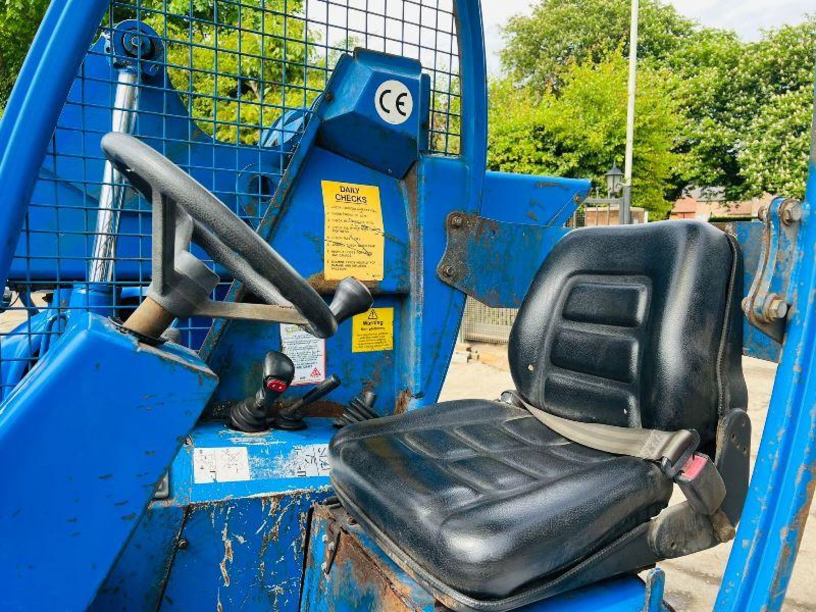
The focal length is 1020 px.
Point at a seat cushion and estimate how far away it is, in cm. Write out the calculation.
Pixel: (489, 493)
Endpoints: (332, 476), (658, 512)
Size in the image = √((658 − 332)² + (512 − 476)²) = 328 px
Actual size ≈ 47.8 cm
Distance from the camera = focal length × actual size ÷ size in the image = 1020 × 47.8 ÷ 328 = 148.6 cm
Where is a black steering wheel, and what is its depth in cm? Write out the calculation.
Pixel: (222, 230)
Endpoints: (107, 134), (335, 326)
Size in the image = √((335 − 107)² + (326 − 134)²) = 298 px
Actual size ≈ 36.7 cm
Distance from the camera = focal length × actual size ÷ size in the image = 1020 × 36.7 ÷ 298 = 125.6 cm
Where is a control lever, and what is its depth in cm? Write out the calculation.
Pixel: (264, 394)
Endpoints: (240, 431), (287, 357)
Size in the image = √((287 − 240)² + (431 − 357)²) = 88 px
Actual size ≈ 15.3 cm
Distance from the camera = focal length × actual size ÷ size in the image = 1020 × 15.3 ÷ 88 = 177.3 cm
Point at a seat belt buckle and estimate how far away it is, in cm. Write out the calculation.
Pixel: (702, 484)
Endpoints: (691, 455), (712, 514)
Size in the image = √((712 − 691)² + (514 − 455)²) = 63 px
Actual size ≈ 9.1 cm
Distance from the camera = focal length × actual size ÷ size in the image = 1020 × 9.1 ÷ 63 = 147.3 cm
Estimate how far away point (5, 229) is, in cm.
135.8
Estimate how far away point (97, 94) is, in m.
1.929
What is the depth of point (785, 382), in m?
1.381
